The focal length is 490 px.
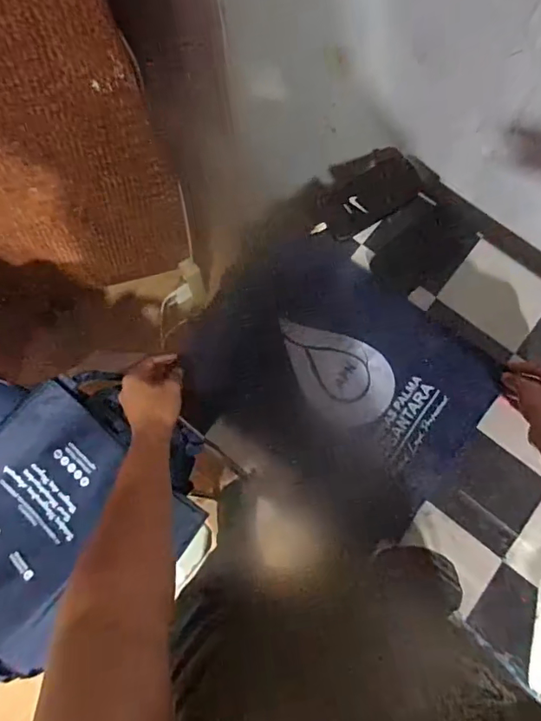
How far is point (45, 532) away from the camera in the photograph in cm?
92.9

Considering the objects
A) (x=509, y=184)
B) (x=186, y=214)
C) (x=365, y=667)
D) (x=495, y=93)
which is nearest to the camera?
(x=365, y=667)

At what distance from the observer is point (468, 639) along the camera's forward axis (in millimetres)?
634

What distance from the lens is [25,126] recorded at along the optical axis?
895 mm

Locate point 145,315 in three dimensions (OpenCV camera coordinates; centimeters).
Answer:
(-39.4, -14.3, 154.7)

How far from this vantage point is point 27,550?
36.02 inches

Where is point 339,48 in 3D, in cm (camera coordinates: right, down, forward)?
(11.4, -51.4, 81.1)

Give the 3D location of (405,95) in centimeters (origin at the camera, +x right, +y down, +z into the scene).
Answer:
(21.5, -42.2, 78.3)

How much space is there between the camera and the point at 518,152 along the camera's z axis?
0.707 metres

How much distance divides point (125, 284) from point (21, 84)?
0.715 metres

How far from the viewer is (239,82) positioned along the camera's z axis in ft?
3.347

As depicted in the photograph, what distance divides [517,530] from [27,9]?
101.9 centimetres

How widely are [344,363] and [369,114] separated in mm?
470

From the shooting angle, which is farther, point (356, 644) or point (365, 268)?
point (365, 268)

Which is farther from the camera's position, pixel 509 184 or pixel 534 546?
pixel 509 184

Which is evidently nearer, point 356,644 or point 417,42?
point 356,644

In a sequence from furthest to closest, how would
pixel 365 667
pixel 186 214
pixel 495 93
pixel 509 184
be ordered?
pixel 186 214, pixel 509 184, pixel 495 93, pixel 365 667

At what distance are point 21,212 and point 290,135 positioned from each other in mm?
619

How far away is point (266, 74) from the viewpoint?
95.6cm

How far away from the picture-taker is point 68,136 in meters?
0.933

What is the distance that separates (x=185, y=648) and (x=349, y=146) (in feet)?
2.884

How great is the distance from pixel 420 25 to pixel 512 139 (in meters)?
0.205

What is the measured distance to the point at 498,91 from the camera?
669 millimetres
